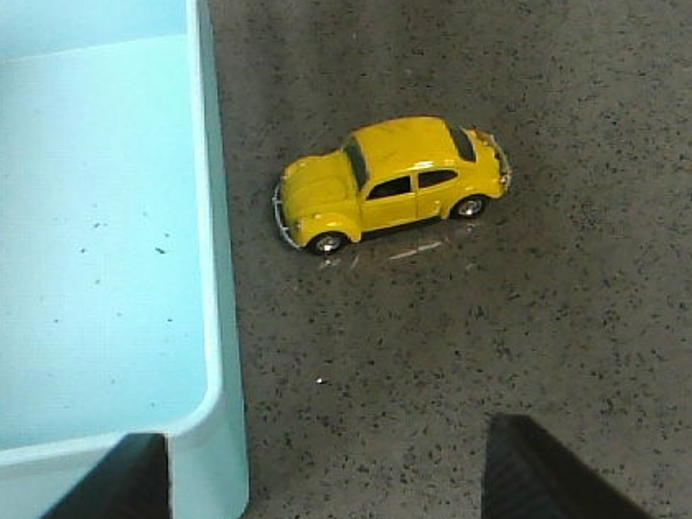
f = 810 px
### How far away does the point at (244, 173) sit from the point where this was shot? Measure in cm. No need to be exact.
42 cm

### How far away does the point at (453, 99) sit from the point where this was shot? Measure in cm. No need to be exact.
44 cm

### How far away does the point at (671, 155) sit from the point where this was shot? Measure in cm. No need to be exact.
40 cm

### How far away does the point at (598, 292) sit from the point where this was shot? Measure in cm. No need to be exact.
36 cm

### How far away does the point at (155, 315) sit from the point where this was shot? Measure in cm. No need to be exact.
37 cm

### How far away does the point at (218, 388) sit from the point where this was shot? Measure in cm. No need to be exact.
22 cm

